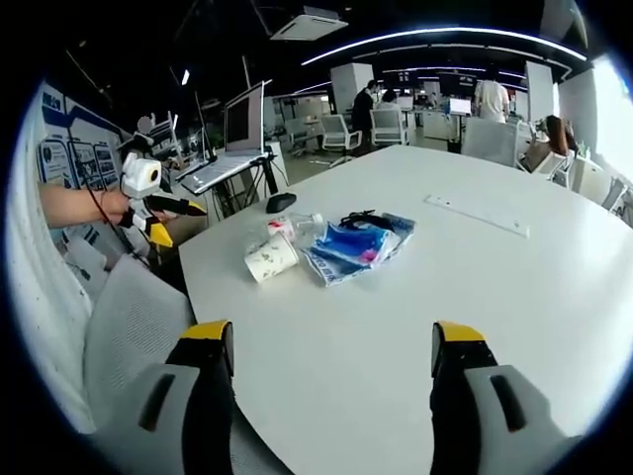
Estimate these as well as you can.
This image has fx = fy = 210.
**Question:** How wide does the paper cup located at (275, 256) measure?
**Answer:** 2.1 inches.

**Question:** Compute the depth of the paper cup located at (275, 256) in camera coordinates.
**Answer:** 13.2 inches.

**Question:** How much does the paper cup located at (275, 256) measure along its longest side?
**Answer:** 3.3 inches.

**Question:** Say the depth of the black mouse.
**Answer:** 22.7 inches.

